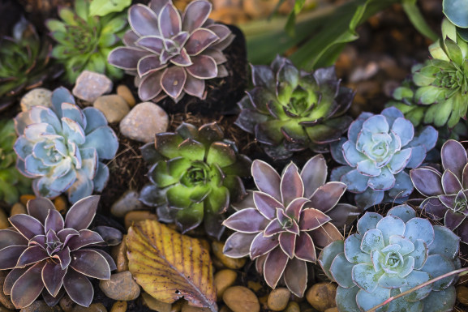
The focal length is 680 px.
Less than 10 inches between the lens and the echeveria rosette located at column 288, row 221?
no

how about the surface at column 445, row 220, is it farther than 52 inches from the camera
no

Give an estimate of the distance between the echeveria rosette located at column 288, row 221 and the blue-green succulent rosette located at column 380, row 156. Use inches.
approximately 3.7 inches

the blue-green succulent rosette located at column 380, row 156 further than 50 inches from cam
no

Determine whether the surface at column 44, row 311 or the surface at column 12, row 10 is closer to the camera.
the surface at column 44, row 311

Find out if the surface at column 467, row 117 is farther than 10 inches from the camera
yes

